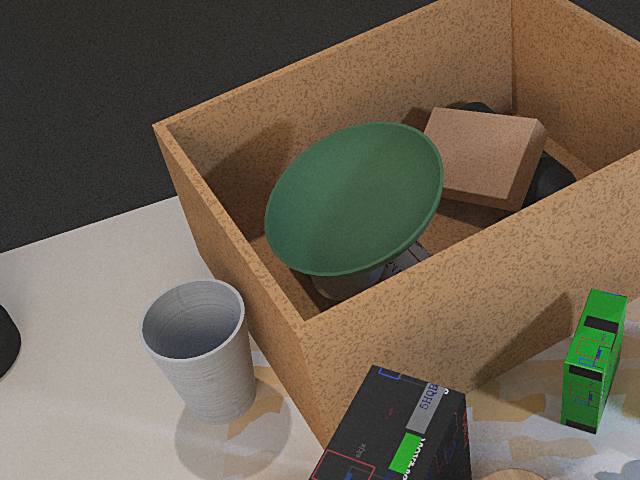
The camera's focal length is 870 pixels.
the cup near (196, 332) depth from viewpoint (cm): 76.6
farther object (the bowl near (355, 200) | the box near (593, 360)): bowl
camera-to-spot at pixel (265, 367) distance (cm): 79.4
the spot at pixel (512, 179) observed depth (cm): 80.3
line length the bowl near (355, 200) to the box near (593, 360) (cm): 23.6
